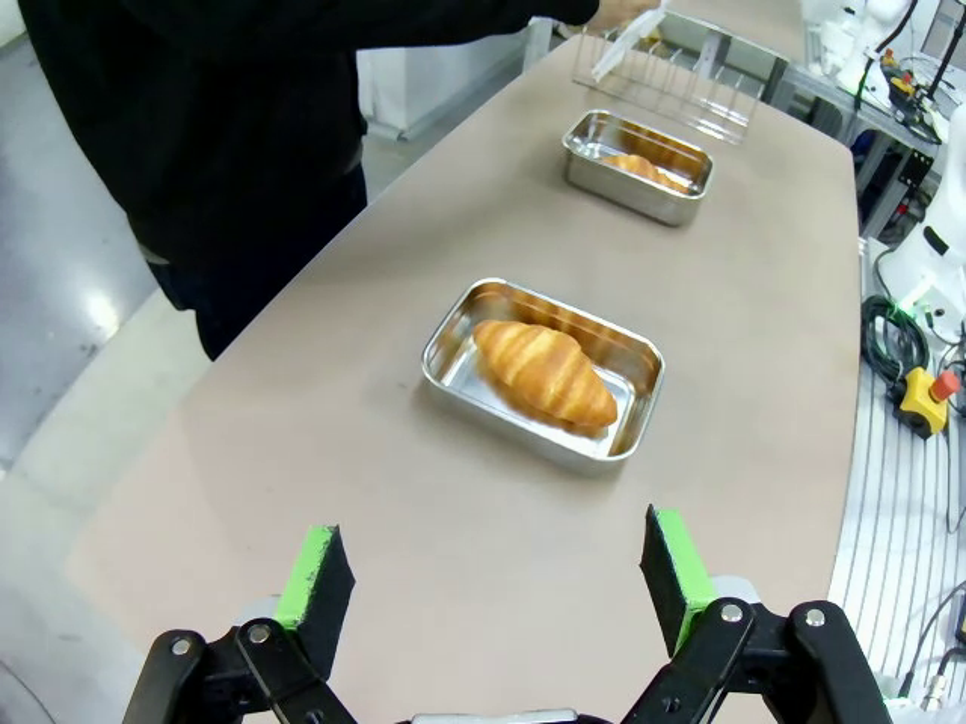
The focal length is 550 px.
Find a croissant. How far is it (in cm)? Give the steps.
Position in the image: (538, 361)
Edge pixels: (489, 321), (611, 422)
Size in the image = sqrt((611 - 489)**2 + (422 - 321)**2) = 158 px
Physical size ~ 13.9 cm
Depth = focal length * physical size / size in the image = 550 * 13.9 / 158 = 48.4 cm
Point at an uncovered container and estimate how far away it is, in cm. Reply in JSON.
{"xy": [628, 362], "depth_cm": 47.8}
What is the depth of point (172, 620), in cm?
34.7
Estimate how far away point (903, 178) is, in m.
1.460
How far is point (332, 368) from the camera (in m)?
0.483
